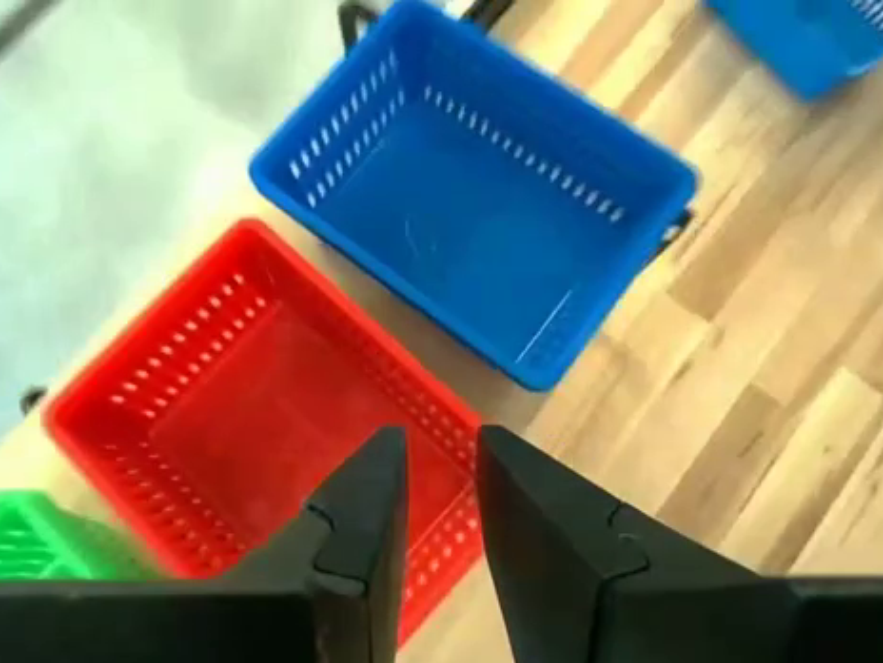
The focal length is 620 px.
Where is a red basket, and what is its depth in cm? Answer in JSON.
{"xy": [252, 378], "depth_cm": 29.7}
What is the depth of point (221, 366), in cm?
29.7
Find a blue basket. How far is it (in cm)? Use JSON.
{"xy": [497, 199], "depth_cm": 30.6}
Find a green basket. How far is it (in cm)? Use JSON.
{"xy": [23, 542], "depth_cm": 24.9}
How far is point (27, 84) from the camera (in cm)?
149.4
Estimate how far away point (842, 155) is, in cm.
46.9
